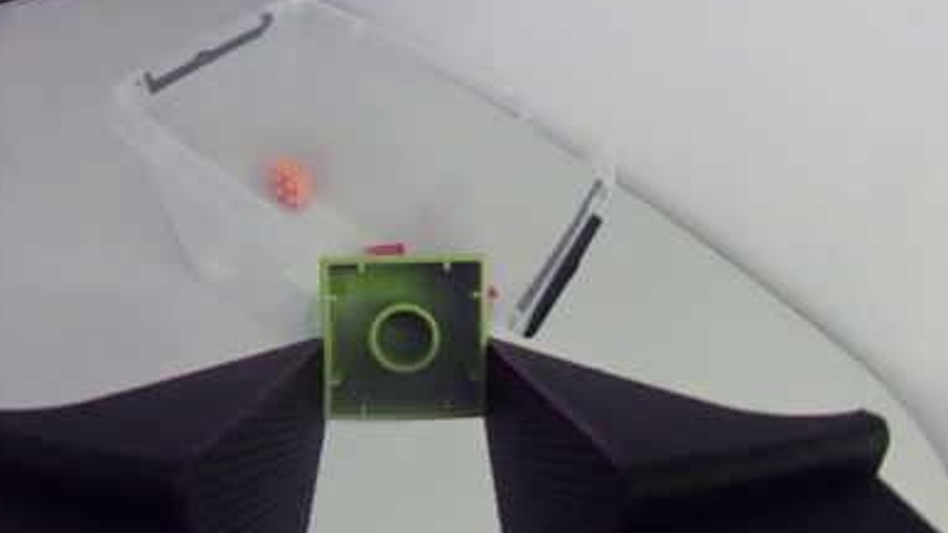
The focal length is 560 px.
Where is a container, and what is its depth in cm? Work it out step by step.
Pixel: (448, 173)
Opposite edges: (265, 318), (413, 46)
Apparent size = √((413 − 265)² + (318 − 46)²) = 310 px
Actual size ≈ 22.2 cm
Depth = focal length × actual size / apparent size = 560 × 22.2 / 310 = 40.1 cm
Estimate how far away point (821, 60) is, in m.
0.389
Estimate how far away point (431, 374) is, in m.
0.103
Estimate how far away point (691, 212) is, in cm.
56.6
